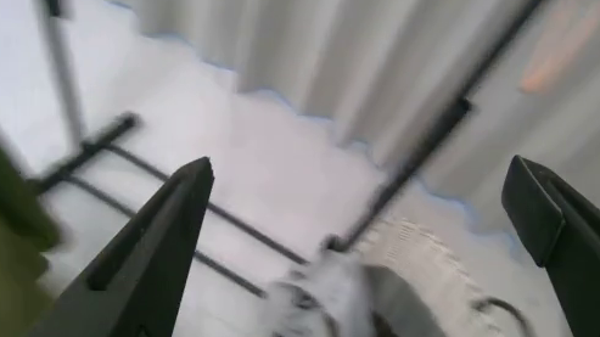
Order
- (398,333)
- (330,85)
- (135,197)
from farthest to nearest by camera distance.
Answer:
(330,85) > (135,197) > (398,333)

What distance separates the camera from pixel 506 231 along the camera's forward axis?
4.571 ft

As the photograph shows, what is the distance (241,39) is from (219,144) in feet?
1.176

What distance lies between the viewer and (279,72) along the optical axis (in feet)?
4.682

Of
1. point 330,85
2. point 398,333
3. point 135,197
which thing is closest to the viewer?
point 398,333

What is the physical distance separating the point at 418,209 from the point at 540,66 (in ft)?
1.989

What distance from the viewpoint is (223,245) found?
3.601 ft

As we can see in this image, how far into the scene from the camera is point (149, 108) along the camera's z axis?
4.293 ft

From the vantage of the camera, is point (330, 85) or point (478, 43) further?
point (330, 85)

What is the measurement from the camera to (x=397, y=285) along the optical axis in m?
0.848

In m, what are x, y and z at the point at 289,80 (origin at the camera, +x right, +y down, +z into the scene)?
(-0.036, -0.315, 1.426)

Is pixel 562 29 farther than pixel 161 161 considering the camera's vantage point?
No

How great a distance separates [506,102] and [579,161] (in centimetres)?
27.5

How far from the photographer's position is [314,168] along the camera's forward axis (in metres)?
1.352

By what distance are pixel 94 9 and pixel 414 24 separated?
1.172 metres

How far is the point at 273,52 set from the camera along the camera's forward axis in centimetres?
136.8

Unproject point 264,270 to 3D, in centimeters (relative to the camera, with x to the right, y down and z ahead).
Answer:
(-9.5, 28.1, 108.4)

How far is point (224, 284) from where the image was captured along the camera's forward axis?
1.032m

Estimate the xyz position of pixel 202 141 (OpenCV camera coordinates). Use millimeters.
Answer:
(-309, -86, 1288)

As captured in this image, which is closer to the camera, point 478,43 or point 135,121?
point 478,43

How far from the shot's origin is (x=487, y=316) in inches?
25.89

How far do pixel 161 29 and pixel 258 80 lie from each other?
0.415m

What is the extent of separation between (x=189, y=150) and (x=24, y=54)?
60.0cm
